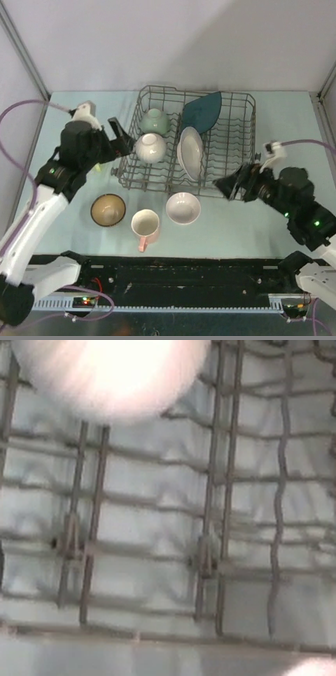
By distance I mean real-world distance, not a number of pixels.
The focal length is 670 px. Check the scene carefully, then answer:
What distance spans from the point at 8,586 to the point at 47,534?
0.04m

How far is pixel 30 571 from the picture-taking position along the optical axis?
377 millimetres

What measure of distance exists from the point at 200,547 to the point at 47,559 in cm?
9.3

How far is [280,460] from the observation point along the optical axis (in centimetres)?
44.5

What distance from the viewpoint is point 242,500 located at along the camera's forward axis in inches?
17.06

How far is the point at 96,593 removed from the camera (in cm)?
39.1

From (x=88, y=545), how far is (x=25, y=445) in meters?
0.07

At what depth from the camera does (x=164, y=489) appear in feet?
1.36

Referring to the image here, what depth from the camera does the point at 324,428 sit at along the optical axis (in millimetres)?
463

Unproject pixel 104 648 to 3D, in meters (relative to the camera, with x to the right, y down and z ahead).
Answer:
(-0.036, 0.080, 0.393)

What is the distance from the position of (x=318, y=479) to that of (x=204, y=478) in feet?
0.27

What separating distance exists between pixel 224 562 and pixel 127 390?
13.2 cm

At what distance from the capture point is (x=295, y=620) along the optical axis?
443mm

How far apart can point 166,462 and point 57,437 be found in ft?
0.22

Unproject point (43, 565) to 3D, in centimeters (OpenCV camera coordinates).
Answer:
(-6.9, 3.1, 38.0)

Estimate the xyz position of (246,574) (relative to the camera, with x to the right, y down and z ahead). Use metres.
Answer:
(0.050, 0.042, 0.429)

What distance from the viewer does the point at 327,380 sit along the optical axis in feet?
1.54

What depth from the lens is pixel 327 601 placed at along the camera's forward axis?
453 millimetres
